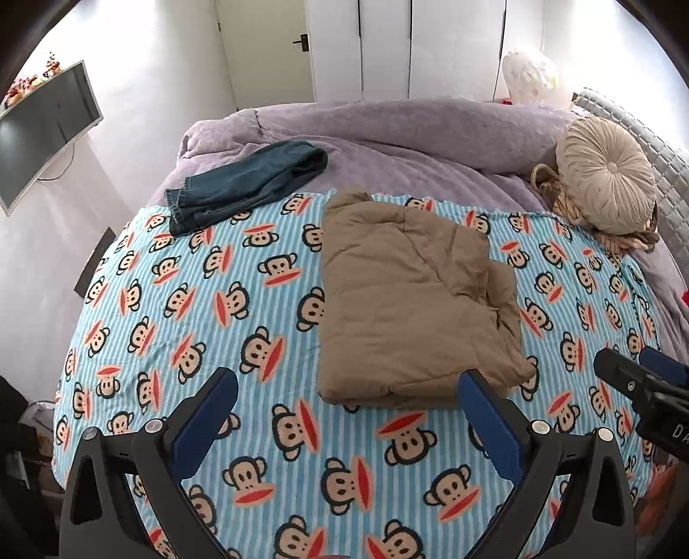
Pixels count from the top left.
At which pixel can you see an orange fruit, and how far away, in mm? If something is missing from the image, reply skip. skip
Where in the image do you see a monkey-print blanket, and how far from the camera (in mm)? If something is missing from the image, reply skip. (181, 309), 467 mm
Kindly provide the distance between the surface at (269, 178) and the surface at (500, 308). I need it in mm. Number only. 642
